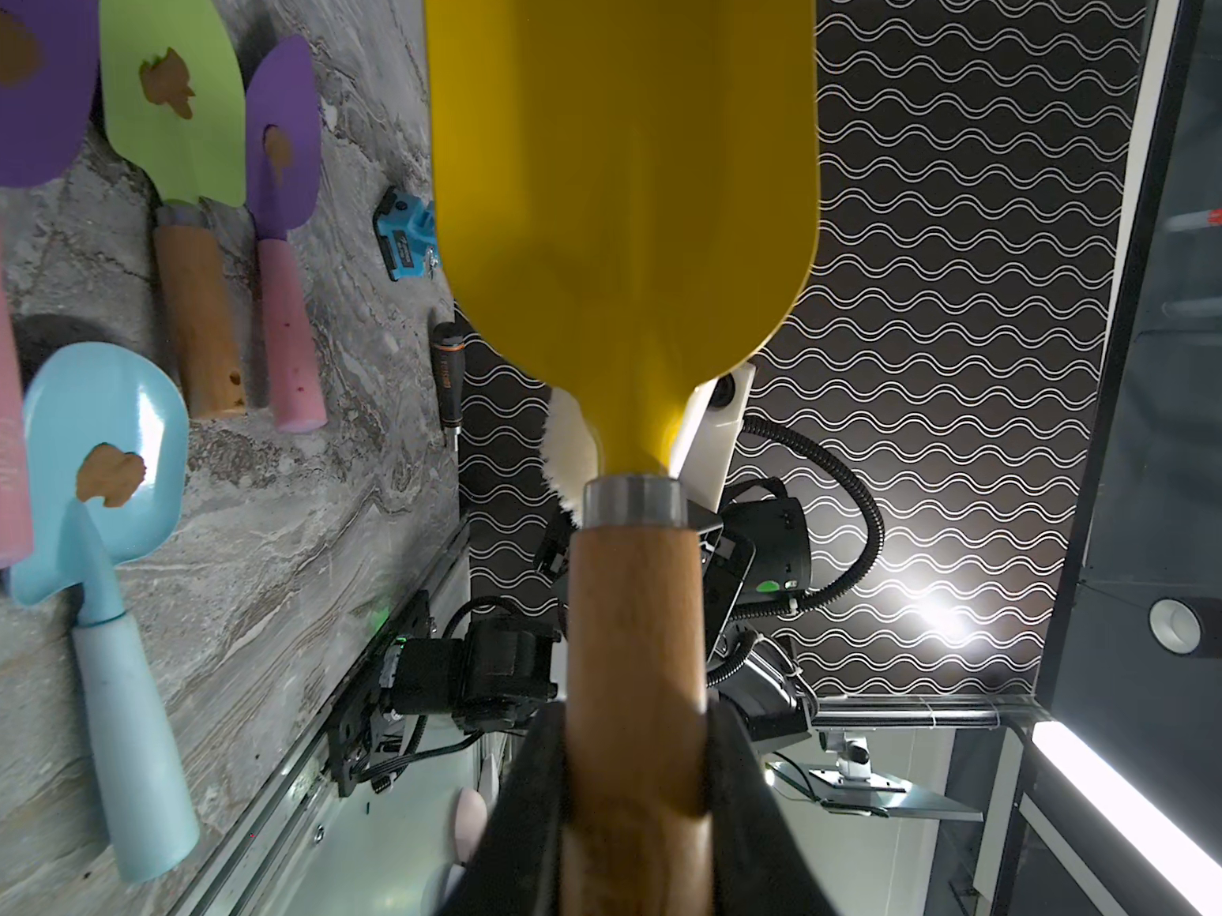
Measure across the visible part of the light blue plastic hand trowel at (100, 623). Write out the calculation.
Actual size ≈ 17.6 cm
Endpoints: (93, 343), (105, 815)
Size in pixels = √((105 − 93)² + (815 − 343)²) = 472 px
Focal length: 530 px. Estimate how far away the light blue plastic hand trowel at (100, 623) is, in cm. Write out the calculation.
Distance = focal length × actual size / size in pixels = 530 × 17.6 / 472 = 19.8 cm
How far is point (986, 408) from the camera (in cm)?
78.3
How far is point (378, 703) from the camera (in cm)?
46.3
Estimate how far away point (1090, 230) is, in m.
0.75
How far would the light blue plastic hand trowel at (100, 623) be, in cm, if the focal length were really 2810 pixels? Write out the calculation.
Distance = focal length × actual size / size in pixels = 2810 × 17.6 / 472 = 104.8 cm
